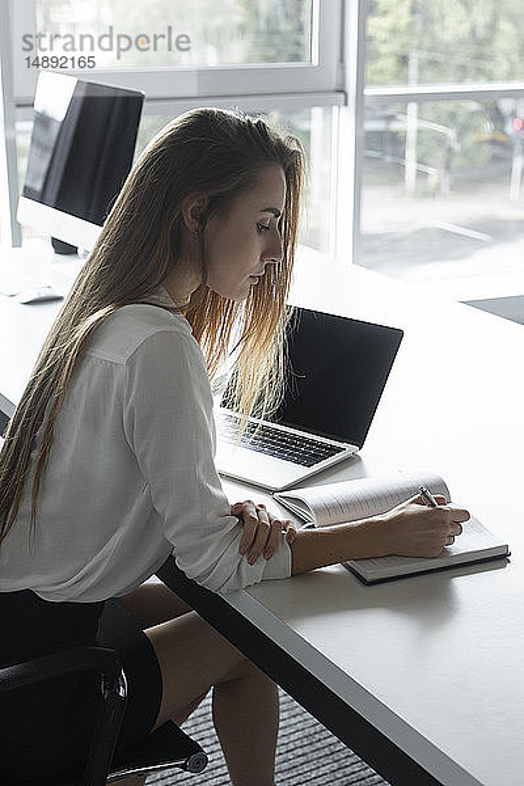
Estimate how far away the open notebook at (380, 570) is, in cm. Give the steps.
Opposite edges: (274, 496), (509, 552)
True size ≈ 30.9 cm
Size in the image = √((509 − 274)² + (552 − 496)²) = 242 px
Focal length ≈ 1130 px
Depth = focal length × true size ÷ size in the image = 1130 × 30.9 ÷ 242 = 144.3 cm
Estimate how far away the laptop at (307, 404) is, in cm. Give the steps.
Opposite edges: (331, 314), (266, 491)
True size ≈ 28.7 cm
Size in the image = √((331 − 266)² + (491 − 314)²) = 189 px
Depth = focal length × true size ÷ size in the image = 1130 × 28.7 ÷ 189 = 171.6 cm
